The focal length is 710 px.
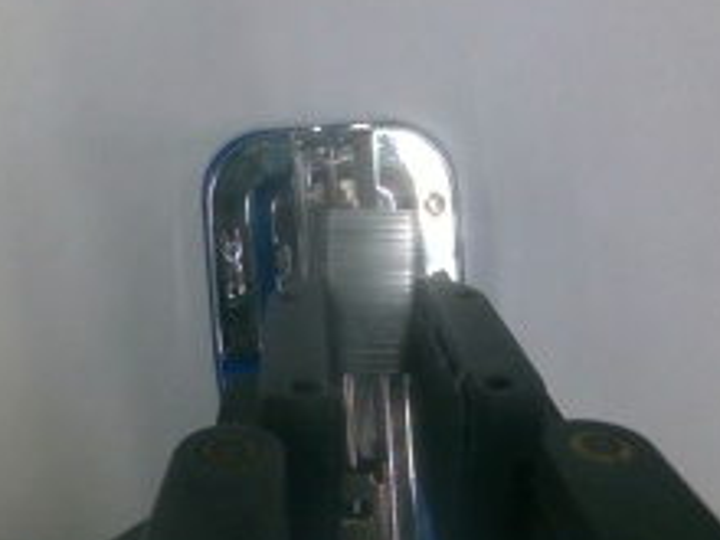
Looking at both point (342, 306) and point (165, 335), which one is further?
point (165, 335)

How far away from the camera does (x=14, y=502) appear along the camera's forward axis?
161 millimetres

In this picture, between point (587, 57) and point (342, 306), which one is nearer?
point (342, 306)

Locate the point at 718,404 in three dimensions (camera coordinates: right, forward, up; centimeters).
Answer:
(8.3, 17.1, -3.2)

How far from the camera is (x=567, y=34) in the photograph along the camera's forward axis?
0.170m

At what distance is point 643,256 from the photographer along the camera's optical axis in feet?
0.559

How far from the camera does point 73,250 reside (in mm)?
162

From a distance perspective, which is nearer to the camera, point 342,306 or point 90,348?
point 342,306

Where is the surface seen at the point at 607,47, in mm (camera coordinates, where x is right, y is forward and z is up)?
(57, 170, 51)

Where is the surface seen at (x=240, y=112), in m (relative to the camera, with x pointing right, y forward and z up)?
(-0.028, 0.165, 0.036)

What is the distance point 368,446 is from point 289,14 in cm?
10.2

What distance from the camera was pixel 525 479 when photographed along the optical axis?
3.04 inches

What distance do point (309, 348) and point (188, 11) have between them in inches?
4.31

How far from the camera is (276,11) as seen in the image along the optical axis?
0.165 metres

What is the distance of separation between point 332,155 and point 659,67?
0.081 metres

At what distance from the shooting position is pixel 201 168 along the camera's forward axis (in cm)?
16.4

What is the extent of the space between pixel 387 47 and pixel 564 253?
0.063 m

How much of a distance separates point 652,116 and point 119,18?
4.95 inches

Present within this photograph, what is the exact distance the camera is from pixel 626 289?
17.0 centimetres

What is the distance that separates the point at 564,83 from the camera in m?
0.169

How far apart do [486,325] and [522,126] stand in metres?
0.089
